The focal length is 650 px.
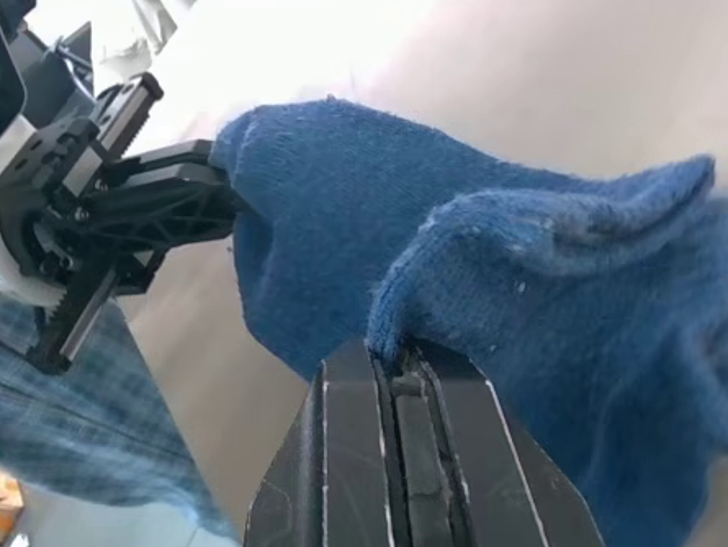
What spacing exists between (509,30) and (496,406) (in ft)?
0.67

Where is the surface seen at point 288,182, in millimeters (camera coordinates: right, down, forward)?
(-21, -25, 181)

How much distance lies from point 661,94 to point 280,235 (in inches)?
4.45

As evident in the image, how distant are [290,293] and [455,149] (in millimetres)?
61

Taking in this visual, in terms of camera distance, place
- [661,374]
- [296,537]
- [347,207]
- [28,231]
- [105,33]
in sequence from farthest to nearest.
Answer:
[105,33] > [28,231] > [347,207] > [661,374] > [296,537]

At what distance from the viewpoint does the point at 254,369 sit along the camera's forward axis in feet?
0.81

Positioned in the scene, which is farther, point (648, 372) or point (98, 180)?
point (98, 180)

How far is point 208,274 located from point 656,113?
204 mm

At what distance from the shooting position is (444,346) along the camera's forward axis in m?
0.10

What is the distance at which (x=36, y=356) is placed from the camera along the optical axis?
0.698 ft

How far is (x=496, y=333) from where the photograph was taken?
0.10 metres

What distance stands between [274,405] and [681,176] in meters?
0.15

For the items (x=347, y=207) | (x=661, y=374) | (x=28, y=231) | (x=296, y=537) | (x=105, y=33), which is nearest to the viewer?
(x=296, y=537)

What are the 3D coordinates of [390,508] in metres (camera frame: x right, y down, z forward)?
(0.002, 0.022, 0.060)

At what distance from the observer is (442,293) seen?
9.4 cm

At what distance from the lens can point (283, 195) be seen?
0.595 feet

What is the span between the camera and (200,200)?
0.21 metres

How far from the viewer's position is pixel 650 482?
0.391ft

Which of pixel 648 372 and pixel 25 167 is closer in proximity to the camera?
pixel 648 372

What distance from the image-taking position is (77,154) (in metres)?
0.23

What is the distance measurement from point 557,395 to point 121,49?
3.403ft

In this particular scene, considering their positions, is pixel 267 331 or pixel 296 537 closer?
pixel 296 537

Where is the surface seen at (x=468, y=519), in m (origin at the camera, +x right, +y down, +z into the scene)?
(0.010, 0.023, 0.059)
